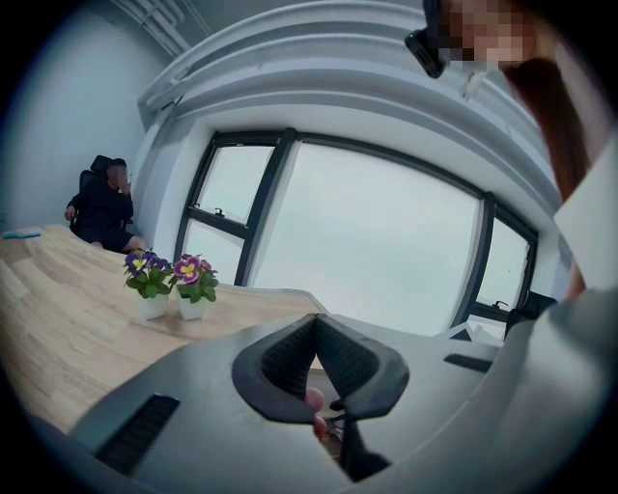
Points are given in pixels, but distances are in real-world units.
Q1. Judging from the image, how far is pixel (x=221, y=243) from pixel (x=191, y=208)?
A1. Approximately 547 mm

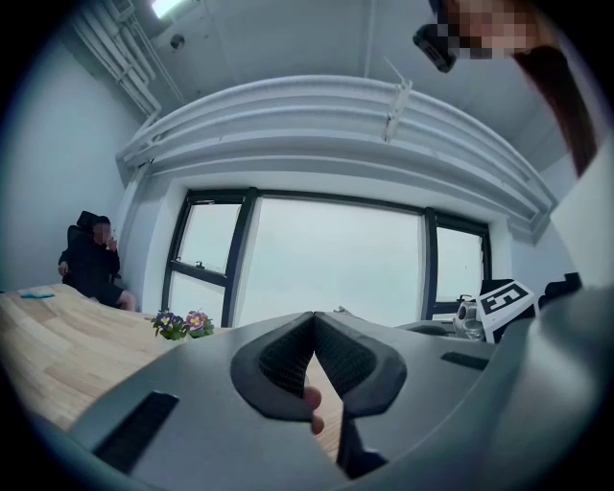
Q2. Judging from the image, how far is pixel (x=390, y=225) from pixel (x=264, y=258)?
A2. Approximately 1140 mm

